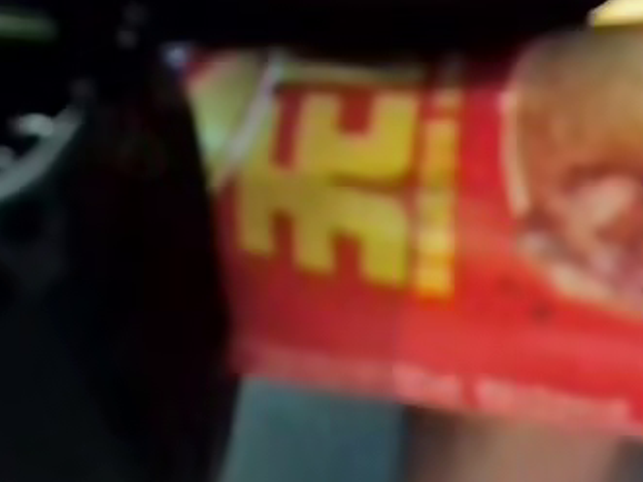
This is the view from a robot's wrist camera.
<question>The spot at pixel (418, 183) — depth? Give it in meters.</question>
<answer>0.070 m</answer>
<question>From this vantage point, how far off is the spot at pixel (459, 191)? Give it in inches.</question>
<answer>2.7 in</answer>
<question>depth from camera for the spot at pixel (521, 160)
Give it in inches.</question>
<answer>2.7 in</answer>
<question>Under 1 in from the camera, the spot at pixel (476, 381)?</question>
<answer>No</answer>
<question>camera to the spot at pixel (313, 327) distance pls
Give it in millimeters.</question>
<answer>76 mm</answer>
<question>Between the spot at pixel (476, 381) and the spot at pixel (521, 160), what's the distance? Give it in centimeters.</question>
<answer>2.7 cm</answer>
